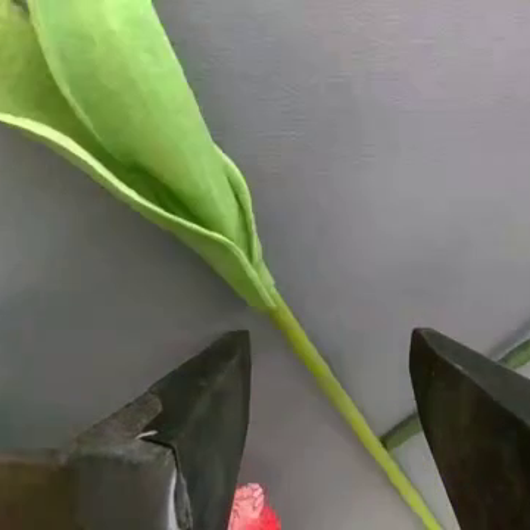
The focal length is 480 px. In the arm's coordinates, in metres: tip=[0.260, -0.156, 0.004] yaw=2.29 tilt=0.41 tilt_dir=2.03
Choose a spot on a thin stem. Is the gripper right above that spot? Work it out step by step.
Thin stem: pixel (329, 386)
Spot straight below the gripper: (321, 342)
Error right in the image ≈ 0.002 m
Error up in the image ≈ -0.014 m
Image right, in the arm's axes = (cos(yaw), sin(yaw)) = (cos(2.29), sin(2.29)) = (-0.659, 0.752)
Image up, in the arm's axes = (-sin(yaw), cos(yaw)) = (-0.752, -0.659)
Move = error right * image right + error up * image up = 0.002 * (-0.659, 0.752) + (-0.014) * (-0.752, -0.659) = (0.009, 0.011) m
Goal = tip + move = (0.260, -0.156) + (0.009, 0.011) = (0.269, -0.145) m
Length of the move = sqrt(0.009^2 + 0.011^2) = 0.014 m
Lined up (within 0.02 m)? 0.014 < 0.02, so yes
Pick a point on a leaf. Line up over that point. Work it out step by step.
Leaf: pixel (149, 133)
Spot straight below the gripper: (321, 342)
Error right in the image ≈ -0.035 m
Error up in the image ≈ 0.052 m
Image right, in the arm's axes = (cos(yaw), sin(yaw)) = (cos(2.29), sin(2.29)) = (-0.659, 0.752)
Image up, in the arm's axes = (-sin(yaw), cos(yaw)) = (-0.752, -0.659)
Move = error right * image right + error up * image up = -0.035 * (-0.659, 0.752) + 0.052 * (-0.752, -0.659) = (-0.016, -0.061) m
Goal = tip + move = (0.260, -0.156) + (-0.016, -0.061) = (0.244, -0.217) m
Length of the move = sqrt((-0.016)^2 + (-0.061)^2) = 0.063 m
Lined up to begin with (within 0.02 m)? 0.063 >= 0.02, so no
